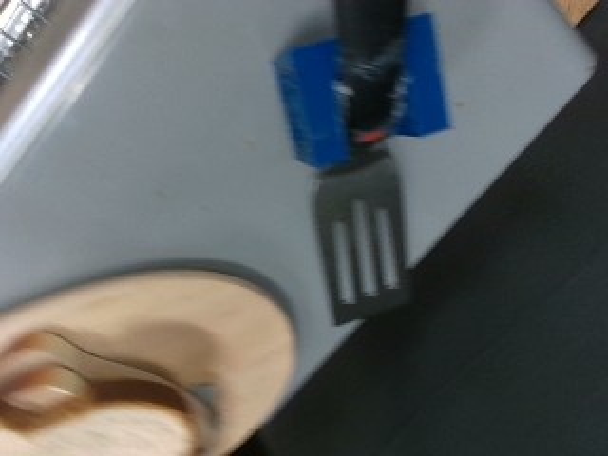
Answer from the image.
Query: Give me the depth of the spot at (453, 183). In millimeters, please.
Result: Around 275 mm
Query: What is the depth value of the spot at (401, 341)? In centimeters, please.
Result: Around 47.2 cm
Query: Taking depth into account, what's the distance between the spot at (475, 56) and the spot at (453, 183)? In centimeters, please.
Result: Around 5.9 cm
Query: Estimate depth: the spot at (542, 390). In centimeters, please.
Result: Around 37.0 cm
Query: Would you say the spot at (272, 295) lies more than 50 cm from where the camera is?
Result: No
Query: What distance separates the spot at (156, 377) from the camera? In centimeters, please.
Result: Around 24.2 cm
